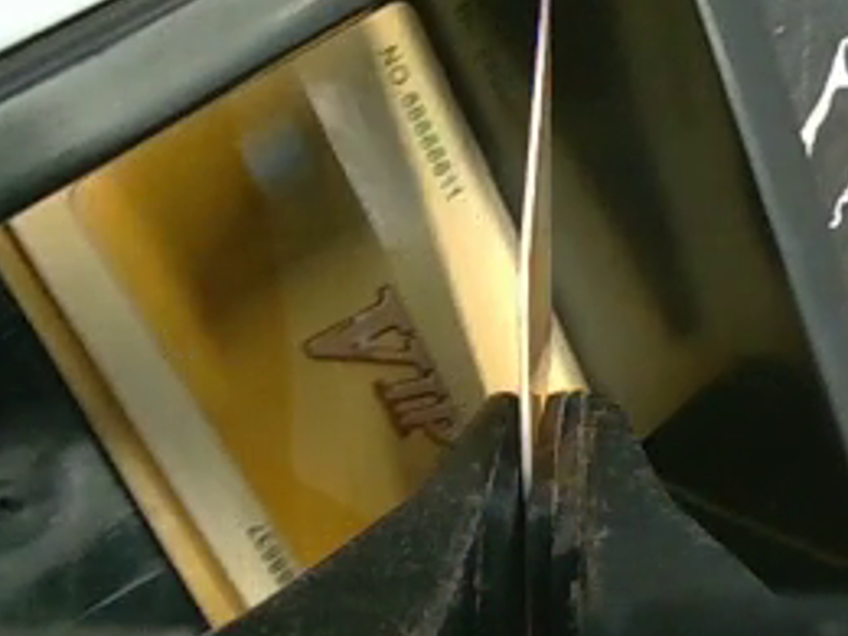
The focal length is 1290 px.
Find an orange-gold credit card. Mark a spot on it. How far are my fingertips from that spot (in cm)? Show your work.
Where the fingertips would meet: at (538, 411), depth: about 14.9 cm
Orange-gold credit card: at (269, 301), depth: about 17.5 cm
Forward = object depth - fingertip depth = 17.5 - 14.9 = 2.6 cm
Right of the fingertips: about -3.8 cm
Down from the fingertips: about -1.2 cm
Straight-line distance = sqrt(forward^2 + right^2 + down^2) = sqrt(2.6^2 + (-3.8)^2 + (-1.2)^2) = 4.8 cm
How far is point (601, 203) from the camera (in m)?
0.175
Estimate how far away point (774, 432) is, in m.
0.175
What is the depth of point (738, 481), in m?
0.190
